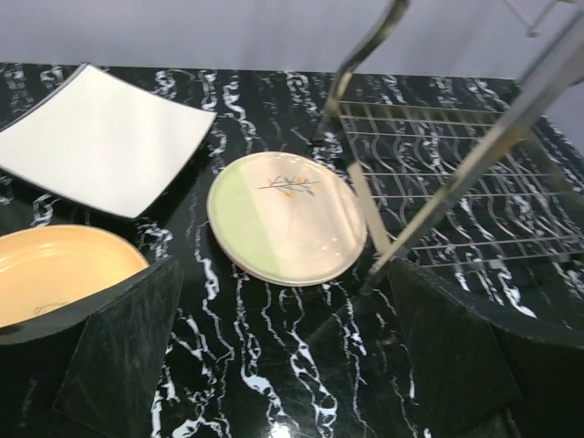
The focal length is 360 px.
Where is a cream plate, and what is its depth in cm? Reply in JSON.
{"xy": [286, 219], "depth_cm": 48.3}
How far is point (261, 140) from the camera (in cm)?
56.4
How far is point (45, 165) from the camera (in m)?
0.420
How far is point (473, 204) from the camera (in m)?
0.595
